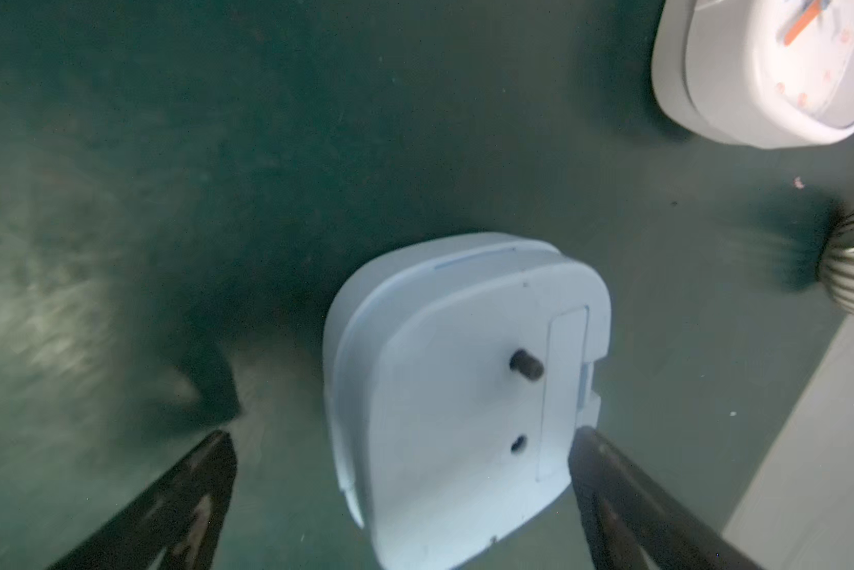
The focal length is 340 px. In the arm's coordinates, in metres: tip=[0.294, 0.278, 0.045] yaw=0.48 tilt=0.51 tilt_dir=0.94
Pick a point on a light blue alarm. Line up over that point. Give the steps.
Light blue alarm: at (453, 381)
Spot straight below the gripper: (396, 453)
Gap right in the image ~ 0.014 m
Gap up in the image ~ 0.020 m
Image right, in the arm's axes = (cos(yaw), sin(yaw)) = (cos(0.48), sin(0.48)) = (0.887, 0.462)
Image up, in the arm's axes = (-sin(yaw), cos(yaw)) = (-0.462, 0.887)
Move = gap right * image right + gap up * image up = 0.014 * (0.887, 0.462) + 0.020 * (-0.462, 0.887) = (0.003, 0.024) m
Goal = tip + move = (0.294, 0.278) + (0.003, 0.024) = (0.297, 0.302) m
Distance to move = sqrt(0.003**2 + 0.024**2) = 0.024 m
Lined up before the move (within 0.02 m)? 0.024 >= 0.02, so no
